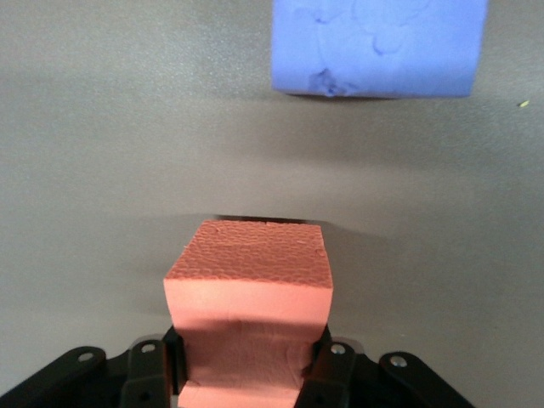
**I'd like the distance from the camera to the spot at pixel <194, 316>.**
12.0 centimetres.

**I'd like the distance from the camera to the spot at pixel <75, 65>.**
16.1 centimetres.

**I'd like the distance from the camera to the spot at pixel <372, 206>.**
17.1 centimetres.

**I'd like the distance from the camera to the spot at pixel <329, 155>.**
16.5 centimetres.

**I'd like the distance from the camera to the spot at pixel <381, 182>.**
16.7 centimetres.

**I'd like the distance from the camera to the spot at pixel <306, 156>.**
16.6 centimetres.

